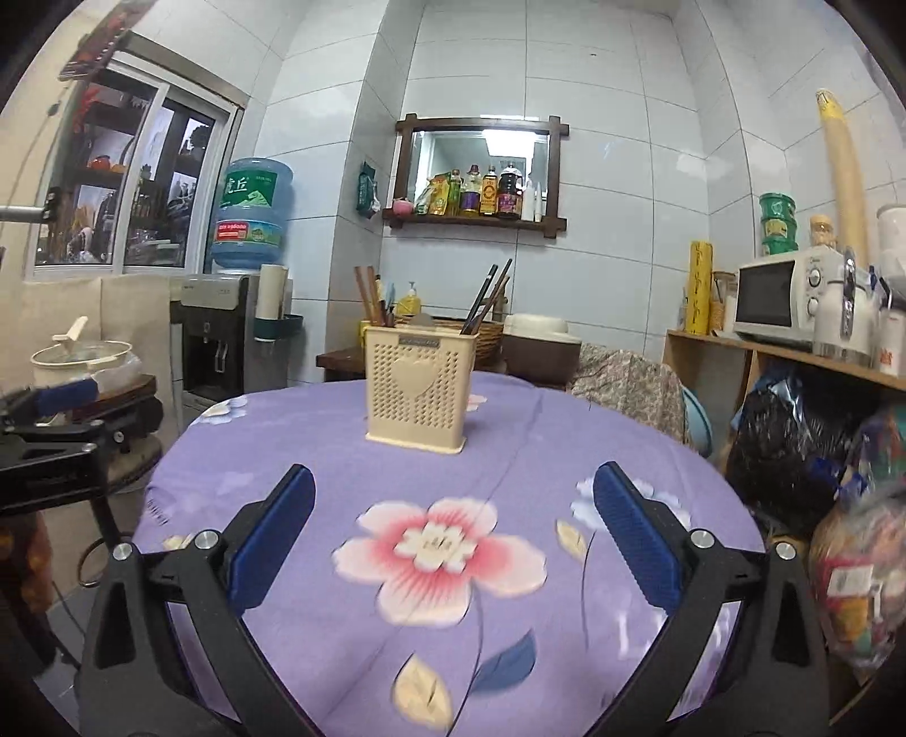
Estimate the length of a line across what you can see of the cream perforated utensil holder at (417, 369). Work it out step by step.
Actual size ≈ 13.5 cm
Edge pixels: (366, 381), (468, 393)
Size in the image = √((468 - 366)² + (393 - 381)²) = 103 px
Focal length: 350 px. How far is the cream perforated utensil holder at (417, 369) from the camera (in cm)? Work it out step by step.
Depth = focal length × actual size / size in the image = 350 × 13.5 / 103 = 45.9 cm
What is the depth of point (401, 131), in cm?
135.1
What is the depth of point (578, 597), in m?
0.201
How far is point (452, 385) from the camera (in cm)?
43.1
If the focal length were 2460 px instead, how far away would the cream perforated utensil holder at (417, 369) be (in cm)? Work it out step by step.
Depth = focal length × actual size / size in the image = 2460 × 13.5 / 103 = 322.4 cm
